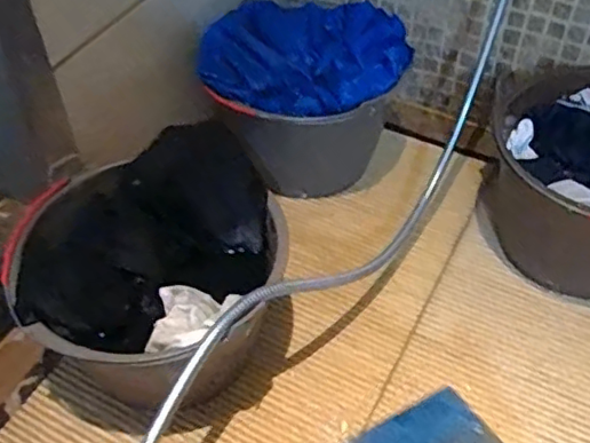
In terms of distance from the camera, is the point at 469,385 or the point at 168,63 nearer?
the point at 469,385

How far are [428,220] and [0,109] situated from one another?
545 millimetres

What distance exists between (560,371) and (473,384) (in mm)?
98

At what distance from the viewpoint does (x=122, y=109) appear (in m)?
0.816

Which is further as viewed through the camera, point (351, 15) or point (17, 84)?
point (351, 15)

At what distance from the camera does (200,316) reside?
2.074 feet

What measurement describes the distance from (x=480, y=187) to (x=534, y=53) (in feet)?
0.640

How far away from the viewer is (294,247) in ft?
2.750

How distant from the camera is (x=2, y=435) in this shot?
69.6 centimetres

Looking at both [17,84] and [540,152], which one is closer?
[17,84]

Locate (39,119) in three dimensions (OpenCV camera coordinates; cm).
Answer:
(-26.8, -10.7, 70.1)

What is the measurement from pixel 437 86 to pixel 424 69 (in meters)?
0.043

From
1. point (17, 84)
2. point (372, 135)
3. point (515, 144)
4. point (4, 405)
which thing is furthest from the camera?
point (372, 135)

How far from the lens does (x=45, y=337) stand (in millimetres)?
585

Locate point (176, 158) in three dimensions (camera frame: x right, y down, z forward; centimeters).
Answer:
(-11.9, -6.3, 67.6)

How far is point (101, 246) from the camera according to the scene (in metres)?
0.638

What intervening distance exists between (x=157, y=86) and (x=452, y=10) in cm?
42.7

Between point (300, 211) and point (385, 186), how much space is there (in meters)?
0.146

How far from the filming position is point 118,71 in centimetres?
79.1

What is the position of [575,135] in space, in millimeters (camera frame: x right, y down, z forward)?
(340, -104, 816)

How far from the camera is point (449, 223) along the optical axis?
0.906 meters

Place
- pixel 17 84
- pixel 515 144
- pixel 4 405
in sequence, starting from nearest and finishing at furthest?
1. pixel 17 84
2. pixel 4 405
3. pixel 515 144

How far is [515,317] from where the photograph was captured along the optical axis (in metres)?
0.803
